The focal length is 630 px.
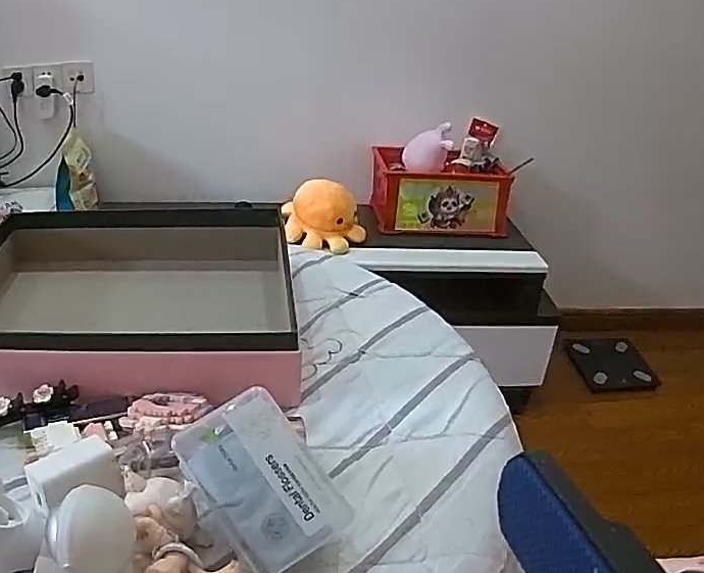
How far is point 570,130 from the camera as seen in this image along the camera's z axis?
1.678 metres

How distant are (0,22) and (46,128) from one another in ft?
1.040

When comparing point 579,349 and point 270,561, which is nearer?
point 270,561

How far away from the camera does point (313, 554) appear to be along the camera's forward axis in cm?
31.6

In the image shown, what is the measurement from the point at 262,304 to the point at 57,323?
0.590ft

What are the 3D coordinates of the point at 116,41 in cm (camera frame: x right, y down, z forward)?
(-57.1, -62.1, 141.5)

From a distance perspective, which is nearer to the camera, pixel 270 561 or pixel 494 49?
pixel 270 561

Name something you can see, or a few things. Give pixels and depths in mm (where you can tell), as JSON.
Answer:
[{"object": "white charger", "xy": [70, 477]}, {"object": "low cabinet", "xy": [448, 263], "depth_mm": 1397}, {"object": "white figurine", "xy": [91, 548], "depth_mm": 247}, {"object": "clear dental floss box", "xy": [264, 497]}, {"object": "pink toy", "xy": [178, 564], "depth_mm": 273}, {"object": "black flower hair clip", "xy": [14, 411], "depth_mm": 369}]

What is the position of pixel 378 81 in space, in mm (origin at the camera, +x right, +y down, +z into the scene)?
(79, -522, 1558)

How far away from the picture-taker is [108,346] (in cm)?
39.1

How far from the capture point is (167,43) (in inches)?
56.66

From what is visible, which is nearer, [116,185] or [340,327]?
[340,327]

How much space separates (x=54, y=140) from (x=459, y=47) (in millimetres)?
1092

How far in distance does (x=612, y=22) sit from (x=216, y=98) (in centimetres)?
112.0

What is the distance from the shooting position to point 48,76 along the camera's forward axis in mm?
1421

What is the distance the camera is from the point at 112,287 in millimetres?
552

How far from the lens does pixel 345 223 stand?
1413 millimetres

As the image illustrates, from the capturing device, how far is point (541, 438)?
1.483 m
